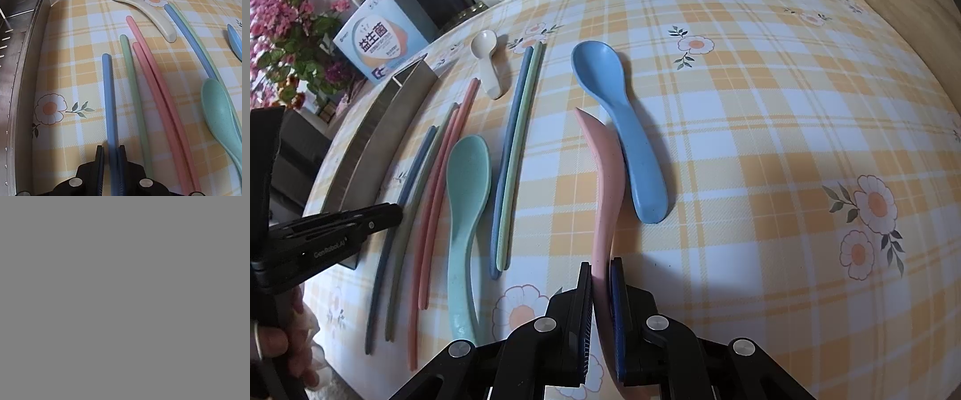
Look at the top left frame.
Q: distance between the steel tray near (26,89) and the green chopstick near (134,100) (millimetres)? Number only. 93
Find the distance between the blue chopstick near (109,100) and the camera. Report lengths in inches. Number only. 5.8
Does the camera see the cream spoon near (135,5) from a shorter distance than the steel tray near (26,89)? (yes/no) no
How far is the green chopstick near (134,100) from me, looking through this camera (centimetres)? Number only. 14.8
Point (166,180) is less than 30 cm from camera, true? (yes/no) yes
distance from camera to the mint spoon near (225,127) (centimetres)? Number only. 13.0
